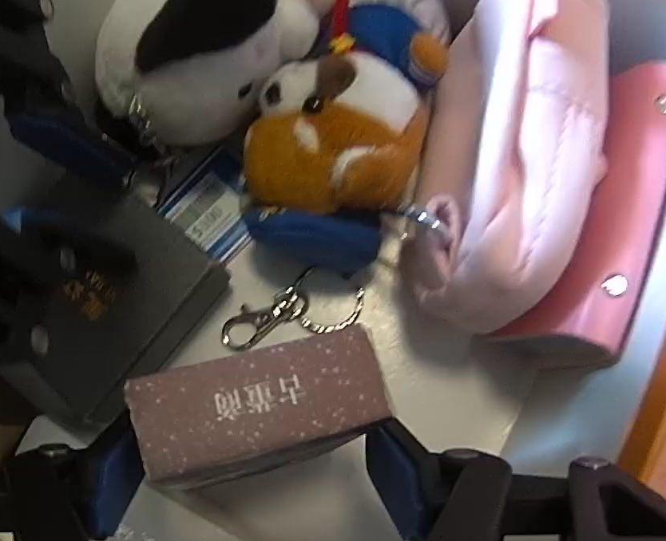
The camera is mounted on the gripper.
Input: In three-dimensional space, how far apart are the spot at (588, 193) and the spot at (98, 53)? Roughly is fine.
Output: 171 millimetres
Input: In three-dimensional space, how far apart are the spot at (34, 388) and the spot at (287, 132)? Roughly is fine.
Output: 124 millimetres
Input: In three-dimensional space, how far apart are the spot at (368, 167) and the spot at (297, 429)? Roughly is fine.
Output: 94 millimetres
